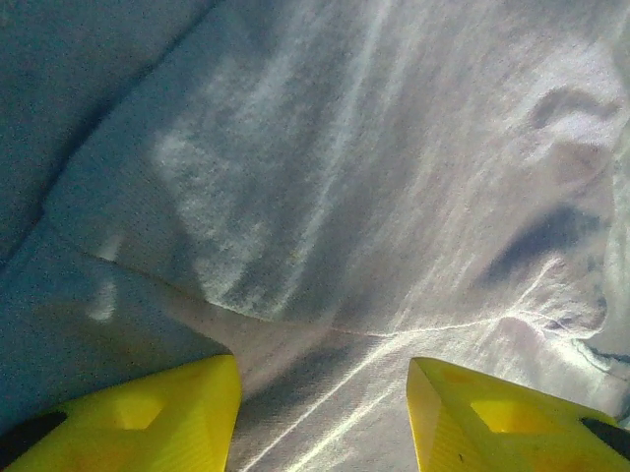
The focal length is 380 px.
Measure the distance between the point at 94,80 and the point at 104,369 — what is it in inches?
2.07

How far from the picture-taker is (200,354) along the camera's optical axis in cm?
8.4

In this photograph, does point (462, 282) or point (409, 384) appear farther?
point (462, 282)

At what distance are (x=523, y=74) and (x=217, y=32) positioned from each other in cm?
11.3

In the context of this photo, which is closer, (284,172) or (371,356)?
(284,172)

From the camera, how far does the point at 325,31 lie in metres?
0.084

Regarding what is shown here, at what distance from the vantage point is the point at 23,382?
0.215 ft

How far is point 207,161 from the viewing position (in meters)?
0.076

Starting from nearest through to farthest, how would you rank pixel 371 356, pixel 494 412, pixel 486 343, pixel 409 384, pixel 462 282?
1. pixel 494 412
2. pixel 409 384
3. pixel 371 356
4. pixel 462 282
5. pixel 486 343

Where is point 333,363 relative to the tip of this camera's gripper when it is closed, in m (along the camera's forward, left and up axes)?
(0.017, -0.004, -0.002)

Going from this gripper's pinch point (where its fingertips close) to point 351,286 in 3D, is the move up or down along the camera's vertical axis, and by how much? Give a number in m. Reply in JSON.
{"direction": "up", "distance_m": 0.020}

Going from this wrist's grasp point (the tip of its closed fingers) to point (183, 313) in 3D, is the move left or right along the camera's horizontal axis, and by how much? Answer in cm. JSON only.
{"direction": "left", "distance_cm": 2.9}

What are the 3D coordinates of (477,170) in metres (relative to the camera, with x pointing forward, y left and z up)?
(0.133, -0.057, 0.023)

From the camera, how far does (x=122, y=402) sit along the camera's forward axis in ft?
0.230

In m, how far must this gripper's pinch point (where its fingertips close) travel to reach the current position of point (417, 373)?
0.024

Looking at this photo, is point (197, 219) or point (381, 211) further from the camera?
point (381, 211)

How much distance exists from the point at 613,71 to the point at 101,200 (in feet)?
0.703

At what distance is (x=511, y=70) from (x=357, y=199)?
3.04 inches

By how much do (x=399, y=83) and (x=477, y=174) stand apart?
0.051m

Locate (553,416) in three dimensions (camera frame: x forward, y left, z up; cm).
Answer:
(6.3, -4.0, -3.0)

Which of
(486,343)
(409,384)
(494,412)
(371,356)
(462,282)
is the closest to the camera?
(494,412)

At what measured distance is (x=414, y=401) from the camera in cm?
8.6

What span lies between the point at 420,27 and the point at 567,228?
12.4 centimetres

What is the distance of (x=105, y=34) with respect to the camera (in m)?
0.061

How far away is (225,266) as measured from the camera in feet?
0.277

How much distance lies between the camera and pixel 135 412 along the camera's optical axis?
73 mm

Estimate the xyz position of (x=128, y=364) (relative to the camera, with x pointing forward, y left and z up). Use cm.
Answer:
(7.5, 3.7, -2.6)
